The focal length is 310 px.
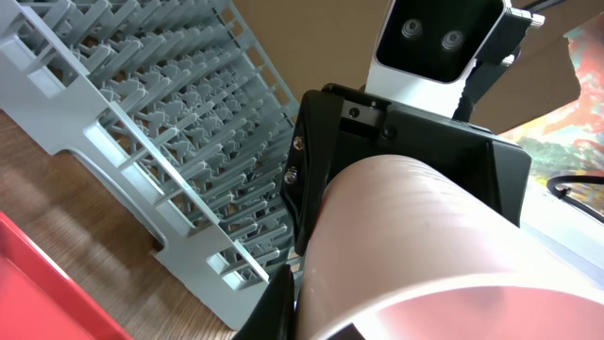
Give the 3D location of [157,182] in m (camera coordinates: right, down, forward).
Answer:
(-0.155, 0.012, 0.326)

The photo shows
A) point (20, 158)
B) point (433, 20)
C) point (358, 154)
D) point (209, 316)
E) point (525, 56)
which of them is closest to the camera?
point (433, 20)

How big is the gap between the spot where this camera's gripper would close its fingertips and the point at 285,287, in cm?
2.0

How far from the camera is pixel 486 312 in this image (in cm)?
9.4

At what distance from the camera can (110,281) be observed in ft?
1.020

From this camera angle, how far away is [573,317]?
0.077 meters

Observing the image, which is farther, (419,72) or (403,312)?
(419,72)

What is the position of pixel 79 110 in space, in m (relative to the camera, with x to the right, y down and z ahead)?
(-0.209, -0.058, 0.285)

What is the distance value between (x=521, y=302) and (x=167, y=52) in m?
0.543

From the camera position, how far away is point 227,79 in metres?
0.633

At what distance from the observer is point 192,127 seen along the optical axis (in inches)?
19.78

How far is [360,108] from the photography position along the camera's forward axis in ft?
0.530

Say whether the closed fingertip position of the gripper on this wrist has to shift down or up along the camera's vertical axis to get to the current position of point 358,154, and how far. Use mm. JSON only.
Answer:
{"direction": "up", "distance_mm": 43}

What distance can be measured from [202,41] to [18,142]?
1.219ft

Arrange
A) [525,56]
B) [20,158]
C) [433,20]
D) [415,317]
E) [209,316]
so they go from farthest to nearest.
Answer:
1. [525,56]
2. [209,316]
3. [20,158]
4. [433,20]
5. [415,317]

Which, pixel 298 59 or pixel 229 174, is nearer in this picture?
pixel 229 174

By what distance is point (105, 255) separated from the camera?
318 mm

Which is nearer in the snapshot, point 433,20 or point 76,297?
point 433,20

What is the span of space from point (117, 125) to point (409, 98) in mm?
272

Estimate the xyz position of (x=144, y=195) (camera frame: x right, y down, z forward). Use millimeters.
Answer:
(-167, 25, 324)

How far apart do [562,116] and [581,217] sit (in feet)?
7.243

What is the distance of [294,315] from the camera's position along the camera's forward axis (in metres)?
0.071

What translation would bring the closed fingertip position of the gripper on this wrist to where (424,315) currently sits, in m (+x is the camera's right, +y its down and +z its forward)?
(0.043, 0.016, 0.008)

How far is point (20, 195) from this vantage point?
0.278 m

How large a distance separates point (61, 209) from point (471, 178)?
0.358 m

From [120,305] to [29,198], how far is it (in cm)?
13.3

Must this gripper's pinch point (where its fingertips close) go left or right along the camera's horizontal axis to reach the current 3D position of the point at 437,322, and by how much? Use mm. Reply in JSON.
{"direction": "right", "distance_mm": 46}
